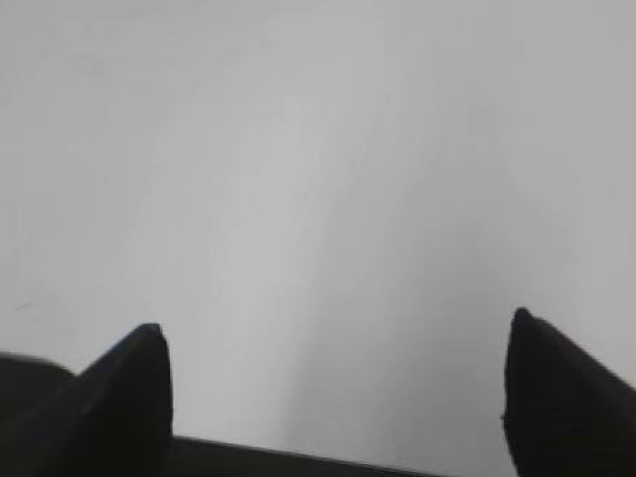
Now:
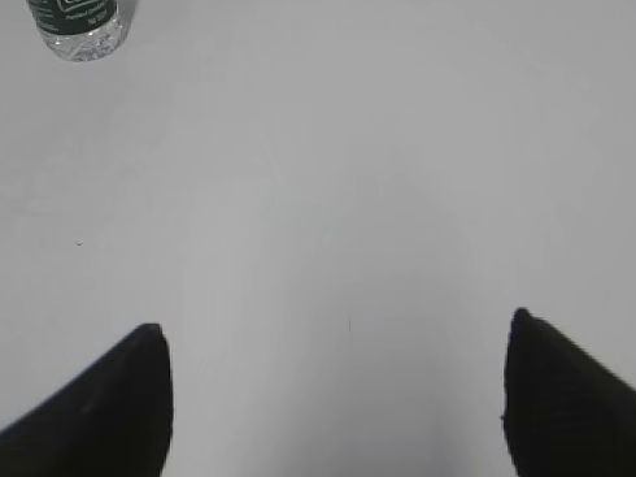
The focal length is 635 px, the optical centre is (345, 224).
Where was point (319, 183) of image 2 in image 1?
[396, 112]
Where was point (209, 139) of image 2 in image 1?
[285, 45]
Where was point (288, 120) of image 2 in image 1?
[372, 35]
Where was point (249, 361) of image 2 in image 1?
[298, 293]
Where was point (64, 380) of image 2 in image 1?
[114, 280]
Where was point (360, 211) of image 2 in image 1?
[434, 149]
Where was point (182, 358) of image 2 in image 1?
[231, 277]
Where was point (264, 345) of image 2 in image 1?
[314, 278]
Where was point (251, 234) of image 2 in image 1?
[316, 158]
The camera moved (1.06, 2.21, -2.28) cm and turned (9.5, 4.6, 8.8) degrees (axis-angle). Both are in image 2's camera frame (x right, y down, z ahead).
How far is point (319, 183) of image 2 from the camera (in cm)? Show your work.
Match in image 1: (396, 112)
Lens distortion: small
With the camera's turn undone = (396, 112) rotated by (-9.5, -4.6, -8.8) degrees = (335, 216)
Shift in y = 216 - 183 = 33 px
Pixels from centre = 216 - 224 = -8 px
Depth = (focal length * move down - pixels from centre * move ahead) / shift = (635 * 2.21 - (-8) * (-2.28)) / 33 = (1403.35 - 18.24) / 33 = 1385.11 / 33 = 42.0 cm
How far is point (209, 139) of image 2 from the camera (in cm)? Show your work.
Match in image 1: (285, 45)
Lens distortion: small
With the camera's turn undone = (285, 45) rotated by (-9.5, -4.6, -8.8) degrees = (217, 168)
Shift in y = 168 - 139 = 29 px
Pixels from centre = 168 - 224 = -56 px
Depth = (focal length * move down - pixels from centre * move ahead) / shift = (635 * 2.21 - (-56) * (-2.28)) / 29 = (1403.35 - 127.68) / 29 = 1275.67 / 29 = 44.0 cm
